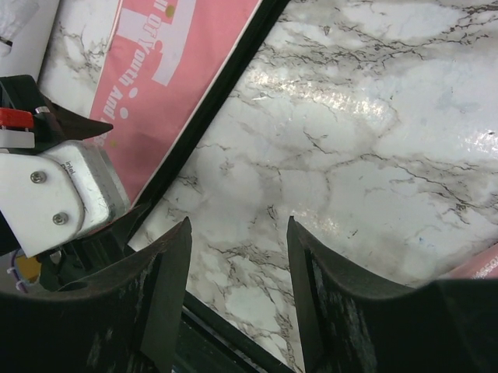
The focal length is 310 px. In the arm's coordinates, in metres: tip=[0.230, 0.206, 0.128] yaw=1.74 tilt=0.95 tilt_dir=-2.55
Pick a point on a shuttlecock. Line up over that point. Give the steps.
Shuttlecock: pixel (16, 15)
Where the gripper would land: (314, 207)
Offset right in the picture ≈ -0.344 m
Offset up in the picture ≈ 0.220 m
Picture right, in the arm's axes = (cos(yaw), sin(yaw)) = (cos(1.74), sin(1.74)) = (-0.168, 0.986)
Picture up, in the arm's axes = (-sin(yaw), cos(yaw)) = (-0.986, -0.168)
Move = offset right · picture right + offset up · picture up = -0.344 · (-0.168, 0.986) + 0.220 · (-0.986, -0.168) = (-0.159, -0.376) m
Target = tip + move = (0.230, 0.206) + (-0.159, -0.376) = (0.071, -0.170) m
Length of the move = √((-0.159)² + (-0.376)²) = 0.408 m
Lined up already (within 0.02 m)? 0.408 ≥ 0.02, so no
